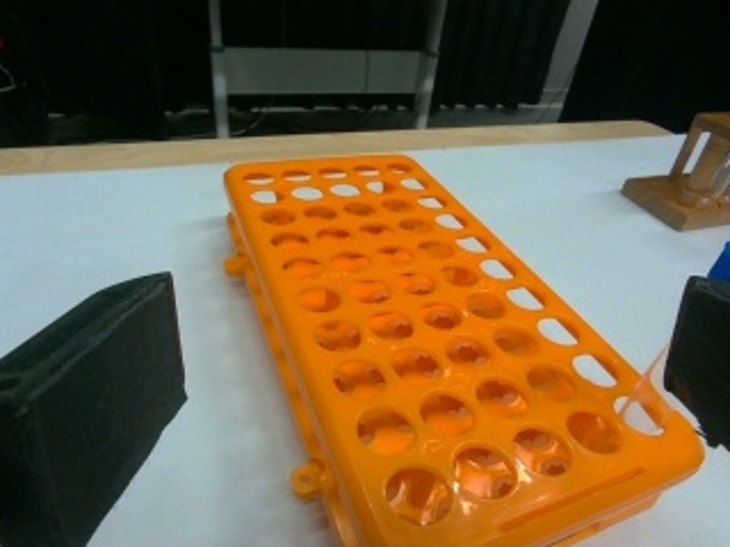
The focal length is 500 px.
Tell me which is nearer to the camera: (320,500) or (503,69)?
(320,500)

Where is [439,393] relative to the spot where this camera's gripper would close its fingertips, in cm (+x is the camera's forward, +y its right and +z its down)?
(5.9, 1.4, 3.4)

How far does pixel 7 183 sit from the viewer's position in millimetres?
346

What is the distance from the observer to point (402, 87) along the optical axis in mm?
1898

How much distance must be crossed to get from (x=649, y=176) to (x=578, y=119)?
1.28m

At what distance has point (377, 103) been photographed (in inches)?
92.20

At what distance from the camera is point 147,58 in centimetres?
146.1

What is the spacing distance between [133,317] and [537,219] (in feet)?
1.16

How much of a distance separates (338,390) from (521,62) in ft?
8.99

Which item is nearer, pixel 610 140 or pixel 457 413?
pixel 457 413

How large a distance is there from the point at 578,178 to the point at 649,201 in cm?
6.6

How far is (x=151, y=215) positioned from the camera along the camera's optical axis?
33.2 centimetres

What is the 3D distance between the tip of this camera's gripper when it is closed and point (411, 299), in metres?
0.10

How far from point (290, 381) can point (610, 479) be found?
0.12 metres

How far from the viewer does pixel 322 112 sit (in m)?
2.26

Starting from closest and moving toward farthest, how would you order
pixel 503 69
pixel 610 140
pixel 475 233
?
pixel 475 233 < pixel 610 140 < pixel 503 69

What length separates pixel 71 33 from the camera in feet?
5.13

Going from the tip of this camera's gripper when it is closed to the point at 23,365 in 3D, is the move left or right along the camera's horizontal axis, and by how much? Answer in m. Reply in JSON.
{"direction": "left", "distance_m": 0.053}

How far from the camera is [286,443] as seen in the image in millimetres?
205

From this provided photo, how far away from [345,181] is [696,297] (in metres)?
0.23

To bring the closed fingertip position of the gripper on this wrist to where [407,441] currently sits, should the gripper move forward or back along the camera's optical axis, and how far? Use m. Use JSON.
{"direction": "forward", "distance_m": 0.045}

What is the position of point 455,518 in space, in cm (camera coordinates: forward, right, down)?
(13.6, 2.5, 6.8)

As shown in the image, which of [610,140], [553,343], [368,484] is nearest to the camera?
[368,484]

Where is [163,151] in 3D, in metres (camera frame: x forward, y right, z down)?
(0.456, -0.184, -0.111)

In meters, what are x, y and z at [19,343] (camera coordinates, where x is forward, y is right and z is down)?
(0.232, -0.160, 0.032)

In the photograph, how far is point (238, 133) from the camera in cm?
196.2

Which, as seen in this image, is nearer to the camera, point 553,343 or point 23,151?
point 553,343
